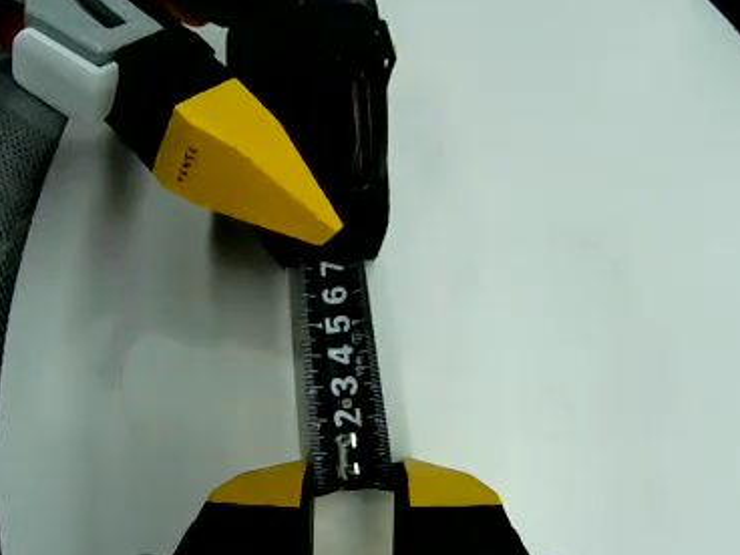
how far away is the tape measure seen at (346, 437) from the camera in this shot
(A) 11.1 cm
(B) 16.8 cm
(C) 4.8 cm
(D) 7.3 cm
(A) 11.1 cm
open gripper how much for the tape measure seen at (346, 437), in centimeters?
2.2 cm.
